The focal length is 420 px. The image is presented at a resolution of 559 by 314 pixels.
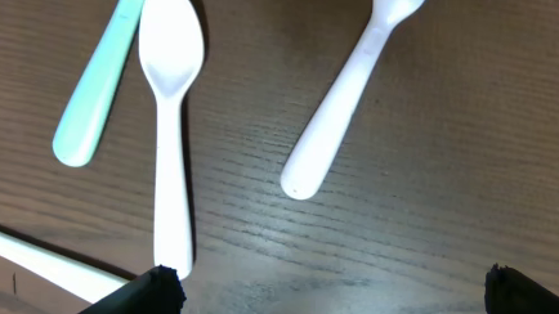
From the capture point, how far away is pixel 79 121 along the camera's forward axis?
0.232 m

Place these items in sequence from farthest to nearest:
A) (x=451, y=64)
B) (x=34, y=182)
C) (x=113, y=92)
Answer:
(x=34, y=182) > (x=113, y=92) > (x=451, y=64)

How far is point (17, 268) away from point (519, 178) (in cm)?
29.5

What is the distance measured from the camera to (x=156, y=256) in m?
0.250

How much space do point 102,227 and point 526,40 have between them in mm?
253

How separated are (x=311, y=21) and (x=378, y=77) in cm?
4.5

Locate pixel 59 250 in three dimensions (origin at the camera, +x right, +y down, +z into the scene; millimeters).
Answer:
(-127, 54, 262)

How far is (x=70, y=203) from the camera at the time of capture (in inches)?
9.99

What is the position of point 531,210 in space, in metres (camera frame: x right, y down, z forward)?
(0.140, 0.030, 0.218)

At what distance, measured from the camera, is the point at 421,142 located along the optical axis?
21.7cm

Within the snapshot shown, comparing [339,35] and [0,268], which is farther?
[0,268]

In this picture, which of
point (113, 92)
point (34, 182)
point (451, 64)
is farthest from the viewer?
point (34, 182)

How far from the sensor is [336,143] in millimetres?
220

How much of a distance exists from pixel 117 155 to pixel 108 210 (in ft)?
0.111

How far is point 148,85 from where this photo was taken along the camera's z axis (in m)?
0.230

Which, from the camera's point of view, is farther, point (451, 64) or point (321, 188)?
point (321, 188)

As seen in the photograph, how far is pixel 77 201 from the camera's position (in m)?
0.253

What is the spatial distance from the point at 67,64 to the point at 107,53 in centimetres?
2.7

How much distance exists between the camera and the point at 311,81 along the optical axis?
21.7 cm

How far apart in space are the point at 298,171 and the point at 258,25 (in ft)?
0.259

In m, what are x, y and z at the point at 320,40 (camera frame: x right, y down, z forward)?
(0.021, -0.060, 0.211)

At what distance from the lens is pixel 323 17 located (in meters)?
0.208

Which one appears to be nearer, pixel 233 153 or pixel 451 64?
pixel 451 64
